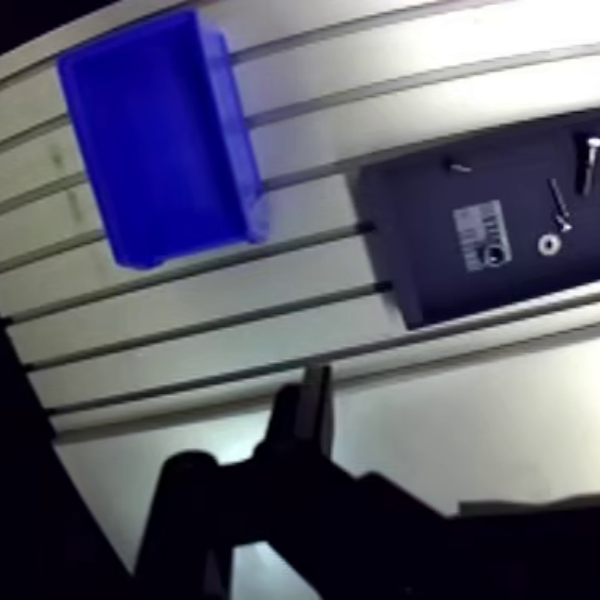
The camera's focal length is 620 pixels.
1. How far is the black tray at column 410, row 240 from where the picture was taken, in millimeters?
460
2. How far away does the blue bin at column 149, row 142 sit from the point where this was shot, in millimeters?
433
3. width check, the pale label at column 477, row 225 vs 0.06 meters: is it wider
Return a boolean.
false
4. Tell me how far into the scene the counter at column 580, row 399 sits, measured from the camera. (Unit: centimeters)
51.4
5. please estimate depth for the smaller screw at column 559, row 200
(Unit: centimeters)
44.5
